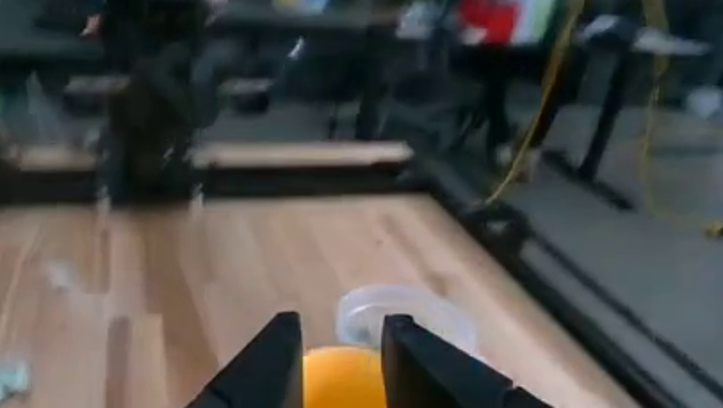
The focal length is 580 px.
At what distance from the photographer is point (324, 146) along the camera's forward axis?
0.92 meters

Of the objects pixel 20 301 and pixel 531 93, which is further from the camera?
pixel 531 93

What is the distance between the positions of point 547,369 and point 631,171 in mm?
3531

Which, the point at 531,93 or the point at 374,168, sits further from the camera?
the point at 531,93

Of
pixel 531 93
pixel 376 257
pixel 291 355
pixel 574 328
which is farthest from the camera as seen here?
pixel 531 93

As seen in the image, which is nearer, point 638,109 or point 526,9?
point 526,9

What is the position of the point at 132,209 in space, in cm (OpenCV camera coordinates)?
(-27.0, 0.6, 65.6)

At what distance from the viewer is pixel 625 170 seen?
12.186 ft

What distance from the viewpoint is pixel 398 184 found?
81.0cm

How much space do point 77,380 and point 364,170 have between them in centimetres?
50.8

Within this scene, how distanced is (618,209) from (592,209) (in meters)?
0.16

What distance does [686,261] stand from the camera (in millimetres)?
2758

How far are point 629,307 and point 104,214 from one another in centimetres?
217.9

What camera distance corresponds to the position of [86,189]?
0.66 m

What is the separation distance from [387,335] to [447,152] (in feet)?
11.35

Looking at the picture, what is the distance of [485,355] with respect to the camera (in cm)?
51.6

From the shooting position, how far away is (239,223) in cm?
66.3

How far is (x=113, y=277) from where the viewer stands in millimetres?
529

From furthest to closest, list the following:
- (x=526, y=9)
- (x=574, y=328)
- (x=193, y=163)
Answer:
(x=526, y=9), (x=193, y=163), (x=574, y=328)

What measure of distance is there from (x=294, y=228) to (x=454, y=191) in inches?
9.55

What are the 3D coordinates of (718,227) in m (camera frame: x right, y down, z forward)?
(1.795, 0.124, 3.130)

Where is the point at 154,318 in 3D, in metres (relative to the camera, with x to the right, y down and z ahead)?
(-0.182, 0.100, 0.485)

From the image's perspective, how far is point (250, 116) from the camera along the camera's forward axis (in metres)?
0.54
